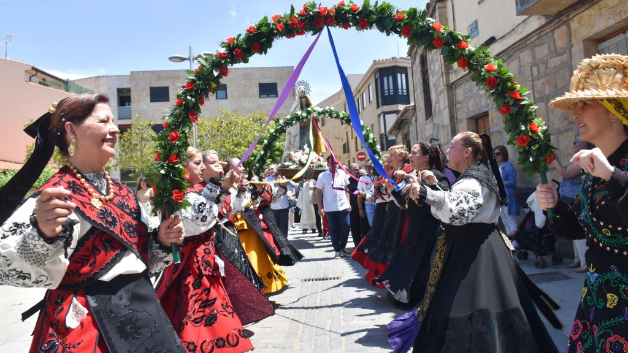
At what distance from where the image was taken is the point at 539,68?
300 inches

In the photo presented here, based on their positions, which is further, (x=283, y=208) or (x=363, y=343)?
(x=283, y=208)

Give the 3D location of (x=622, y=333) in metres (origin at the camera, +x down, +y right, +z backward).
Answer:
(0.70, 1.38, -2.00)

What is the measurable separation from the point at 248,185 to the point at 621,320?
4.67 meters

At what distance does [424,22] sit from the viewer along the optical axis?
4.00m

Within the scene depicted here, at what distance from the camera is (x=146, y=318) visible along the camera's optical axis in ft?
7.23

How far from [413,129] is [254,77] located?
80.6 feet

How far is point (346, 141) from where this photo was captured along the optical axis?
1654 inches

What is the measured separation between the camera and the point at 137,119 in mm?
30547

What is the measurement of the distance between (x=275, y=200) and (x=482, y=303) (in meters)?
4.84

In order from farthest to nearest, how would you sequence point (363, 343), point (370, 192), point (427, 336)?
point (370, 192)
point (363, 343)
point (427, 336)

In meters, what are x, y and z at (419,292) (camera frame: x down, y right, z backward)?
(1.30, 1.18, -5.00)

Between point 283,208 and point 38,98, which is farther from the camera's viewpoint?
point 38,98

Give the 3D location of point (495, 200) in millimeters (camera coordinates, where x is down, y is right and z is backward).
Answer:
(177, 1327, -3264)

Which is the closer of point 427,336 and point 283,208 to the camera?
point 427,336

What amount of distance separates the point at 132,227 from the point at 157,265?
1.11ft

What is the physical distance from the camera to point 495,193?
10.6ft

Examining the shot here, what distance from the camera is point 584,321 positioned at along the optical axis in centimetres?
224

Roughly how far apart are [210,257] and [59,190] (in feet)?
7.22

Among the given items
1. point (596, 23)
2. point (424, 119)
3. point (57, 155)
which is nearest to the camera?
point (57, 155)

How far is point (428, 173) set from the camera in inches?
158

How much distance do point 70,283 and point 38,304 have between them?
47cm

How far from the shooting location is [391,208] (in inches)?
249
